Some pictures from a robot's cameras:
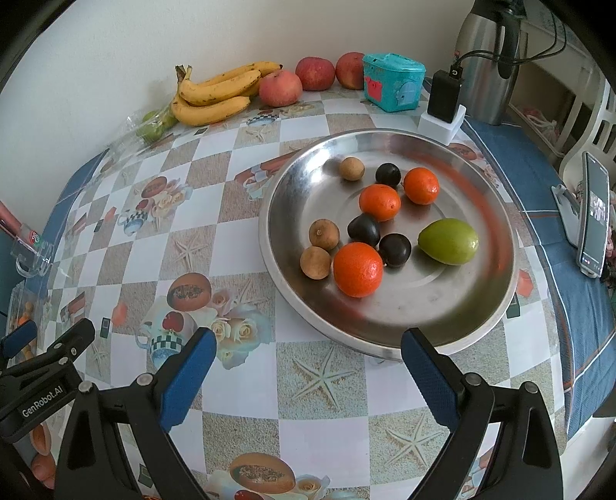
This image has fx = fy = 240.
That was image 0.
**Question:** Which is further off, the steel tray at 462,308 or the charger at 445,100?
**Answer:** charger

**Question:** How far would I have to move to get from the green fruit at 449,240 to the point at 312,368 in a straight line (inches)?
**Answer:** 5.6

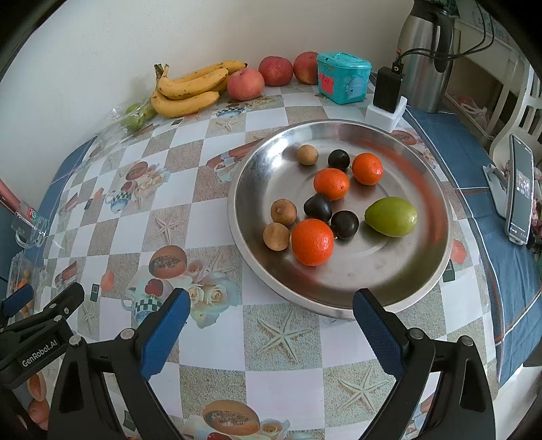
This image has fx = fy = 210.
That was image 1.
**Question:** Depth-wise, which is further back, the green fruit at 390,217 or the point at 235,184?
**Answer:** point at 235,184

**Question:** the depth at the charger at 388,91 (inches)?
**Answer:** 8.3

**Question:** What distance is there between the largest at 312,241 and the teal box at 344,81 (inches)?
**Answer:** 11.2

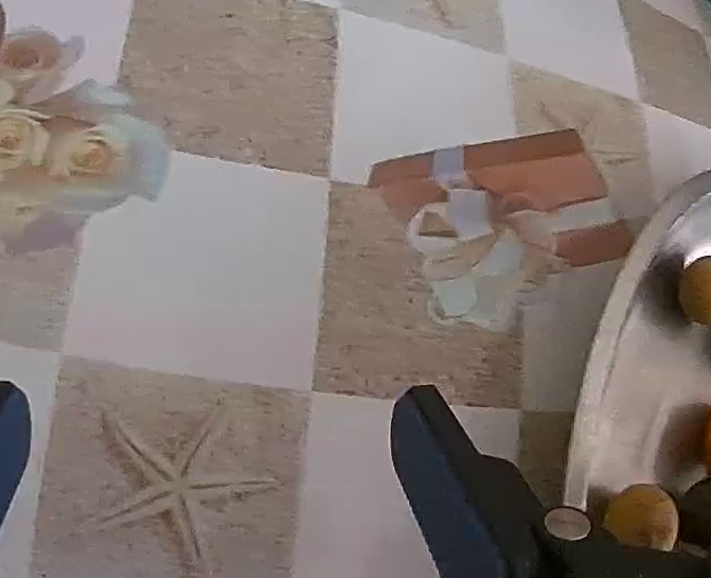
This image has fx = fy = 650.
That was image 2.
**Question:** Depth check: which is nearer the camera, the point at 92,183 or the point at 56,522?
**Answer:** point at 56,522

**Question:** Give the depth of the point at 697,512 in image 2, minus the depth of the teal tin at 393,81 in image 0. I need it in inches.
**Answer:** -2.0

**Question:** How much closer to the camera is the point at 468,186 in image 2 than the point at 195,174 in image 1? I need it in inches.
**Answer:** 2.4

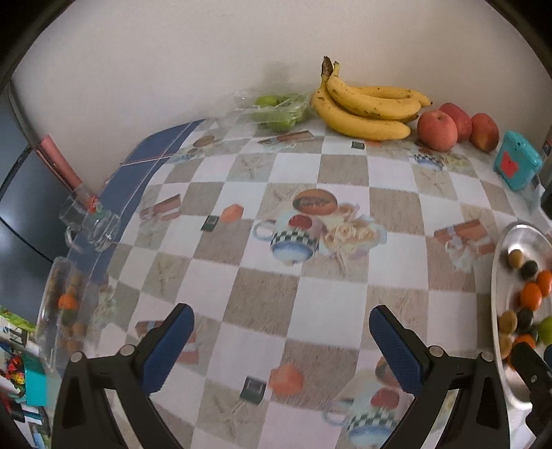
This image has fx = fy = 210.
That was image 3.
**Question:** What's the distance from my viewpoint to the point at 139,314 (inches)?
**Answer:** 8.5

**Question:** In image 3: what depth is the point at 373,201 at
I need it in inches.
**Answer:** 9.0

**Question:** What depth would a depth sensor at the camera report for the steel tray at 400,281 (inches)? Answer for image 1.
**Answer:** 6.4

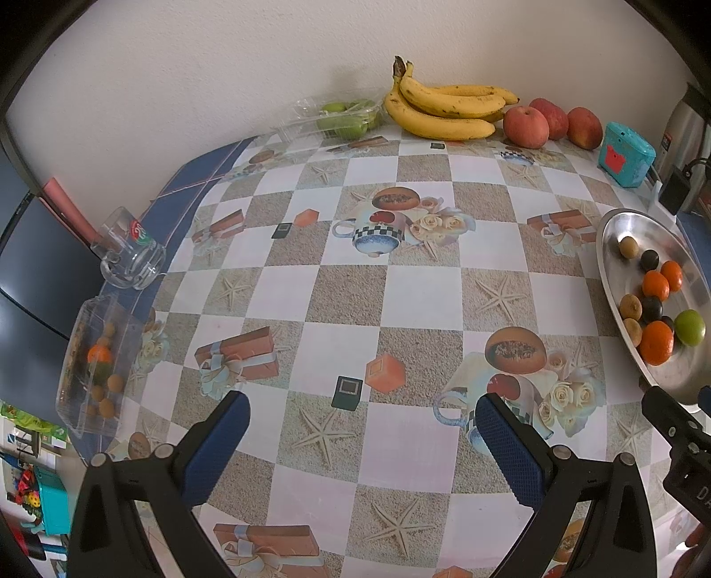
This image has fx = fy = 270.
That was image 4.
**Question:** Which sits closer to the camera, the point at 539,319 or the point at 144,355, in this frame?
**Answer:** point at 539,319

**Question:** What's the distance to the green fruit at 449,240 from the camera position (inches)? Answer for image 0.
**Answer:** 6.3

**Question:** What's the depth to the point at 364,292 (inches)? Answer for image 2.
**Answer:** 7.2

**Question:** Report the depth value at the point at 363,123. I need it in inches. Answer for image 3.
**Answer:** 10.6

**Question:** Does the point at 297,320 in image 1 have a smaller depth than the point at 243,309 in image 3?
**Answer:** yes

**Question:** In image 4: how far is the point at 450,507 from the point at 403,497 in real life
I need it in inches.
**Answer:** 1.4

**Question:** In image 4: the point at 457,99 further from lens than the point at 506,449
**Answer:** yes

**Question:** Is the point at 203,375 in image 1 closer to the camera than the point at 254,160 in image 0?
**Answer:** yes

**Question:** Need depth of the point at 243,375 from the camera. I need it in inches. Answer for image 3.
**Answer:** 6.5

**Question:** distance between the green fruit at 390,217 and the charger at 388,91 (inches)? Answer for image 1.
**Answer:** 8.0

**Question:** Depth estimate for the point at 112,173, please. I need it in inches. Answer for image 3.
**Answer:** 28.7

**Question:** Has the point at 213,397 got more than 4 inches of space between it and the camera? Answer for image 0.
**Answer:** yes

